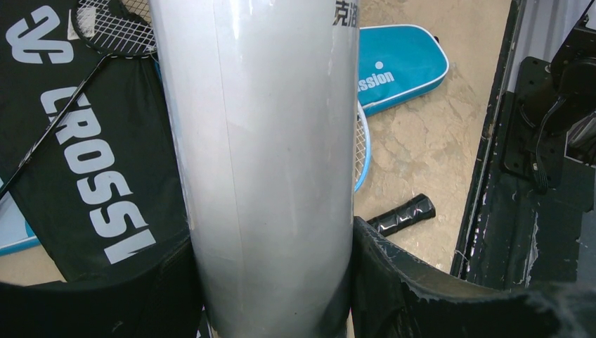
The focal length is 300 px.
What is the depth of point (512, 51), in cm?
45.7
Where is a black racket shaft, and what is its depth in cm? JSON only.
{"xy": [415, 211], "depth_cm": 33.4}
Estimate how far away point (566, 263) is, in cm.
33.3
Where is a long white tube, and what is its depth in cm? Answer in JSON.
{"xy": [259, 55], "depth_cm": 6.8}
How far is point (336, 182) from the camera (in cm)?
8.8
